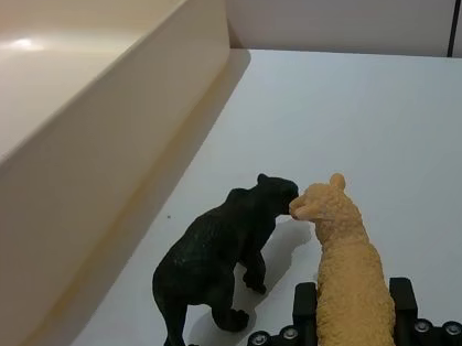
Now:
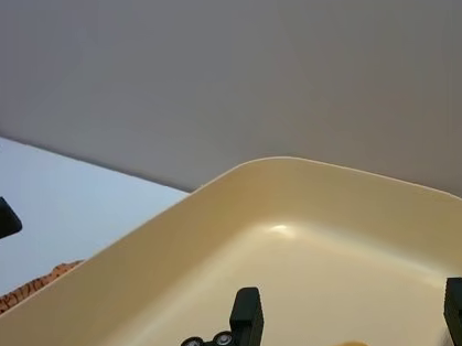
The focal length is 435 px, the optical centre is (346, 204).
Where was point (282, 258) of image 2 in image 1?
[31, 67]
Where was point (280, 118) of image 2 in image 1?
out of view
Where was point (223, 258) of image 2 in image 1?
out of view
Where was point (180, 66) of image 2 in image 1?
out of view
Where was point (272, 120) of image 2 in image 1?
out of view
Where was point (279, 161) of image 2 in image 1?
out of view
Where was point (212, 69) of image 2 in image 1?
out of view
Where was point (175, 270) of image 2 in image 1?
out of view
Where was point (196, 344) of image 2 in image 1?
on the gripper
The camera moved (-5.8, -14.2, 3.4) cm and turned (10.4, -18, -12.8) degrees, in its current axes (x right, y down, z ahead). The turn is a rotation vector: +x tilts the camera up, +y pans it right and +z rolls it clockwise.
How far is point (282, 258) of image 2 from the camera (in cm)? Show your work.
Same point in image 1: (31, 67)
Lens distortion: too large to triangulate
Depth by eye ≈ 42.9 cm
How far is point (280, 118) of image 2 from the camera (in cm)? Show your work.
Same point in image 1: out of view, so can't triangulate
Depth by eye ≈ 42.3 cm
